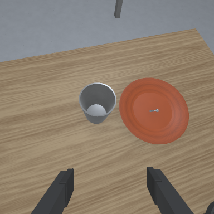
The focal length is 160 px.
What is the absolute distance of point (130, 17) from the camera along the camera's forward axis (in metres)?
1.759

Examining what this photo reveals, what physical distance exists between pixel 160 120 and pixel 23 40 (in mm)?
1525

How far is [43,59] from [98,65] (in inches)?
6.69

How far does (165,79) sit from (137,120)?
180mm

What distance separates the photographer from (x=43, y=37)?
60.09 inches

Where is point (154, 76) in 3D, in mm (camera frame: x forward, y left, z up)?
(514, -154, 98)

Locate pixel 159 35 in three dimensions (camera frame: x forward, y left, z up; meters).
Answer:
(0.590, -0.196, 0.265)

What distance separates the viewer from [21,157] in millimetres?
383

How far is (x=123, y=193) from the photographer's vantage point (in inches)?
14.73

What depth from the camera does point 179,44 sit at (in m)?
0.581

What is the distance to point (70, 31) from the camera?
1588 mm

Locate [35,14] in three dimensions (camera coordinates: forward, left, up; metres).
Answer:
(1.631, 0.713, 0.929)

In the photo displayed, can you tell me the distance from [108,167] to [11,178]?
0.219 metres

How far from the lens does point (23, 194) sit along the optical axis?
1.162 feet

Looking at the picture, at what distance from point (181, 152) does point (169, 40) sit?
1.310 ft

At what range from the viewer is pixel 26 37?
1506 mm

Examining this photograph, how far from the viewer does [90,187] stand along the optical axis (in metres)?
0.372
